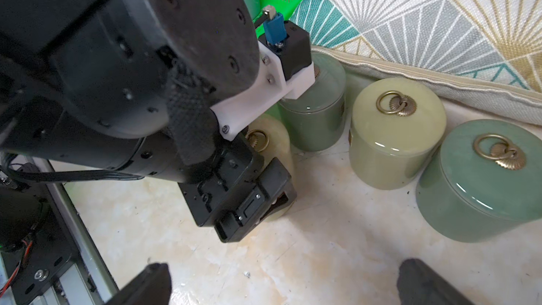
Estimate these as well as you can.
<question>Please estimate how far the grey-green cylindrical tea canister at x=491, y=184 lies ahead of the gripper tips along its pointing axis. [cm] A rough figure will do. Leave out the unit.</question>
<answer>9</answer>
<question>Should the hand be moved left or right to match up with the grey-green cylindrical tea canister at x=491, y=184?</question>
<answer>right</answer>
